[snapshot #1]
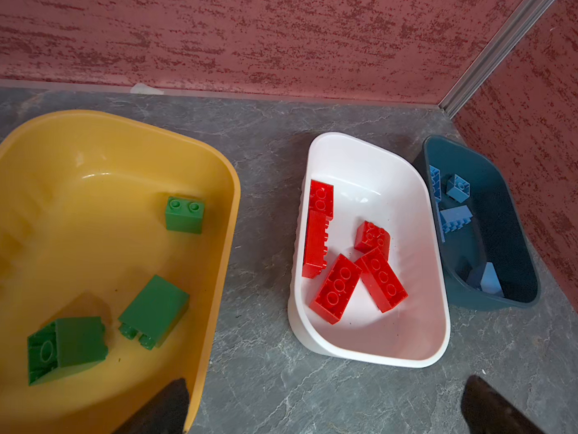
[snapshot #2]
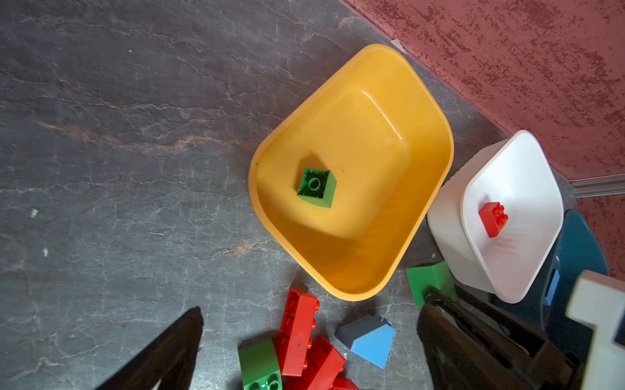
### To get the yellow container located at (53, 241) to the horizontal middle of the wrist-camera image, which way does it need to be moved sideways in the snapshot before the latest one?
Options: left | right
right

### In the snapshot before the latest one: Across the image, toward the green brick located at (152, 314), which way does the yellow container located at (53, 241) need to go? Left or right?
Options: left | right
right

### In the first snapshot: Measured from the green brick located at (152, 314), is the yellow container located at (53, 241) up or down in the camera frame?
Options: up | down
up

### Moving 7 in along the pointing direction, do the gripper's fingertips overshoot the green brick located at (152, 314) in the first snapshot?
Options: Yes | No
Yes

